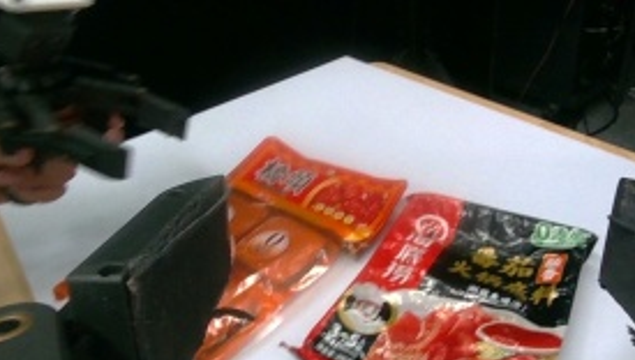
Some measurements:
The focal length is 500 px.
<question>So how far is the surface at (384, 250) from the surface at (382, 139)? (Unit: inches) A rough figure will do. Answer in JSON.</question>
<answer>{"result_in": 9}</answer>
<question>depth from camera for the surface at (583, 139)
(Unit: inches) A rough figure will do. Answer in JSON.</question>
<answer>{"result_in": 21}</answer>
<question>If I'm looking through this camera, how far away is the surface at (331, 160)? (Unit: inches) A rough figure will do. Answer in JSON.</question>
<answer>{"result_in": 21}</answer>
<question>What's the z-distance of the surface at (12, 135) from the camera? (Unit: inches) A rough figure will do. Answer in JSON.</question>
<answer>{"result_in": 13}</answer>
